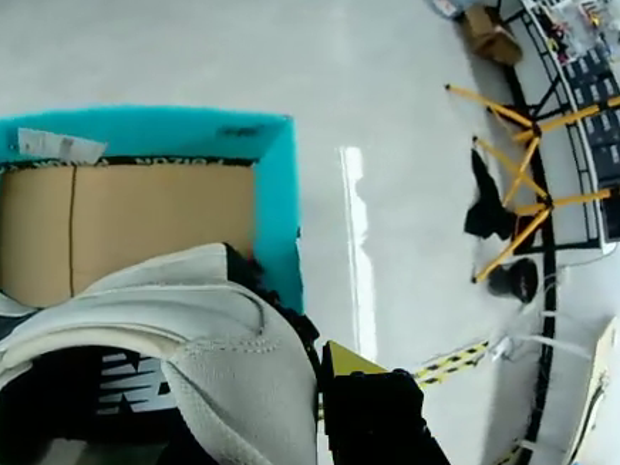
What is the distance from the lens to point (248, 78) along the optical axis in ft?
4.052

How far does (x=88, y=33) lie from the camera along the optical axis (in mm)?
942

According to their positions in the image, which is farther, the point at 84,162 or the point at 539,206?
the point at 539,206

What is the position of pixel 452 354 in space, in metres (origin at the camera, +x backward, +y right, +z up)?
(-1.509, 0.834, -0.708)

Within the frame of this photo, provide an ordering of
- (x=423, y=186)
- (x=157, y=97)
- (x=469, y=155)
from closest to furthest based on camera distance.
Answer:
(x=157, y=97) → (x=423, y=186) → (x=469, y=155)

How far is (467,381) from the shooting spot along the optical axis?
5.086ft

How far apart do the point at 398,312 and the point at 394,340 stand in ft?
0.469

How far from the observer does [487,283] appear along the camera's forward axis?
1676 millimetres

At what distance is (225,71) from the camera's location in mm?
1196

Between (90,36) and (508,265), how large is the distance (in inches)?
111.34

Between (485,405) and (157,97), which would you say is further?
(485,405)

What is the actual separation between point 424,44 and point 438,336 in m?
1.943

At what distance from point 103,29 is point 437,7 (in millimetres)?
2569

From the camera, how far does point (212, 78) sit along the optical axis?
3.845 ft

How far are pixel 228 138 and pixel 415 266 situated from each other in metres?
1.348

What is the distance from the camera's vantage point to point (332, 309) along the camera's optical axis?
1261 millimetres

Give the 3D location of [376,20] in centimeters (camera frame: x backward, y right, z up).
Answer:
(-160.8, 44.5, 140.6)

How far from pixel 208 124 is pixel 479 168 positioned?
6.372 ft

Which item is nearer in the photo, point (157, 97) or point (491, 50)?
point (157, 97)

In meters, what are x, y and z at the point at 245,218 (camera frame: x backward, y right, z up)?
(-0.385, -0.084, 0.019)

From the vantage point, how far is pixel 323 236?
4.214 ft

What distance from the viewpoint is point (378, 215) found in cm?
140.3

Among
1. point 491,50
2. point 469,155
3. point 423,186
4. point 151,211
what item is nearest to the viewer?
point 151,211
